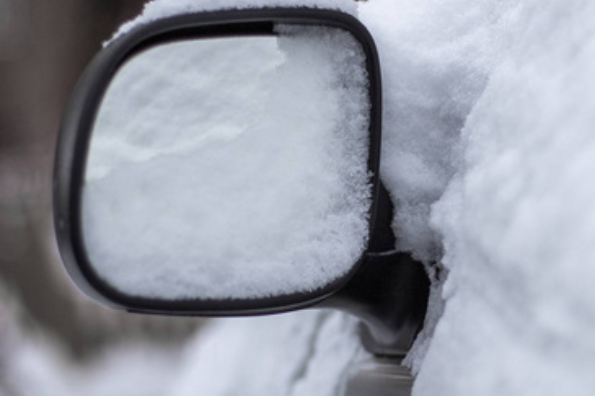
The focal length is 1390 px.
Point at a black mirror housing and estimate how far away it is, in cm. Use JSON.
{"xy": [87, 119], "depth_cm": 76.4}
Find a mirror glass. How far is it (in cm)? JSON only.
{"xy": [232, 168], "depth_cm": 81.8}
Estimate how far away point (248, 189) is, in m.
0.821
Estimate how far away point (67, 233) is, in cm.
74.9
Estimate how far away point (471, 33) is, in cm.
87.5
